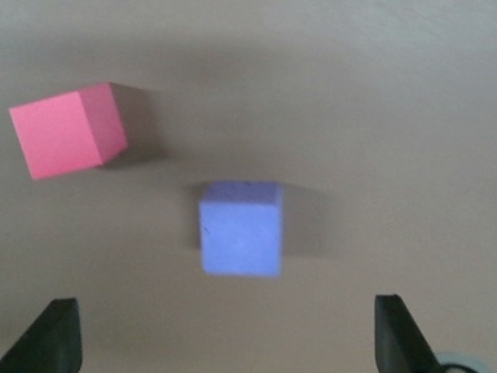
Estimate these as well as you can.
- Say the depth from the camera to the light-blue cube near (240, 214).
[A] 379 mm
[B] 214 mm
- A
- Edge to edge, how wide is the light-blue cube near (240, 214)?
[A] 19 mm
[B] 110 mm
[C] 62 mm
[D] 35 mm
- C
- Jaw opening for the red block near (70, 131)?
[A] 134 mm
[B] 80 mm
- B
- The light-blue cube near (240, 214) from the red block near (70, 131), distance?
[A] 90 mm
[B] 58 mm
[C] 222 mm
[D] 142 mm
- D
